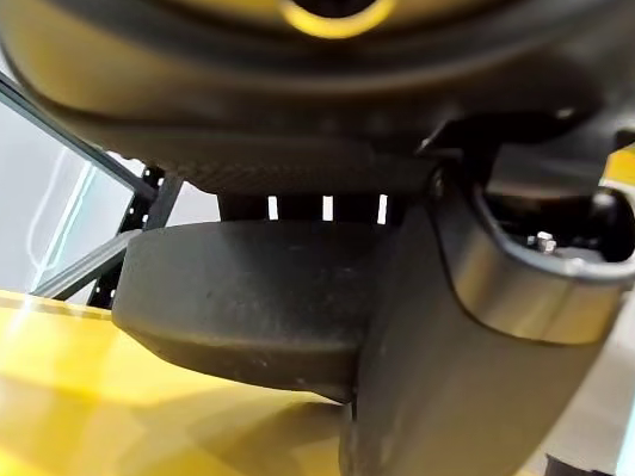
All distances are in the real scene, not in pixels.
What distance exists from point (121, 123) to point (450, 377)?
7.0 centimetres

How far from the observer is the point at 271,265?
8.6 centimetres

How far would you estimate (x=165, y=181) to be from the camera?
695mm

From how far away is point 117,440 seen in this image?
11.6cm

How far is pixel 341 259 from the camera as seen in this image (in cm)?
8.2

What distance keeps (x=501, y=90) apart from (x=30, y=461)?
13.7 centimetres

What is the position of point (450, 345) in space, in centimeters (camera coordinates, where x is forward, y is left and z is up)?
(6.0, -2.3, -1.8)

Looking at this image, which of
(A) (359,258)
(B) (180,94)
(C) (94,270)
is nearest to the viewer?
(B) (180,94)

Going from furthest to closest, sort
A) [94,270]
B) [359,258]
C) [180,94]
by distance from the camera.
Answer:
[94,270] > [359,258] > [180,94]

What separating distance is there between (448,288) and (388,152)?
25mm

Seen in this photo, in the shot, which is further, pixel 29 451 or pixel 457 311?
pixel 29 451

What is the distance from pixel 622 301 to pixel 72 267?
67.8 cm

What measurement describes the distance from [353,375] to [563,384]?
4.4cm

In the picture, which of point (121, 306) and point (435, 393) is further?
point (121, 306)

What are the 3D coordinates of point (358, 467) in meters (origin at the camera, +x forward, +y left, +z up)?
(0.082, -0.010, -0.055)

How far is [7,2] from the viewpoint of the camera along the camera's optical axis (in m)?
0.05

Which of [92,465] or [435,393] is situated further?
[92,465]

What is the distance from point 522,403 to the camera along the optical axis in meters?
0.06

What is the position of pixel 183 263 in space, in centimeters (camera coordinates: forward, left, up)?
(9.6, 3.5, -0.7)

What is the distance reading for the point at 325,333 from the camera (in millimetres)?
80

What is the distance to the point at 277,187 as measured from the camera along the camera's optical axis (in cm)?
8.1

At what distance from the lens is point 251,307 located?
0.08 meters

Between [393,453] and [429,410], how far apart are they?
0.052 ft
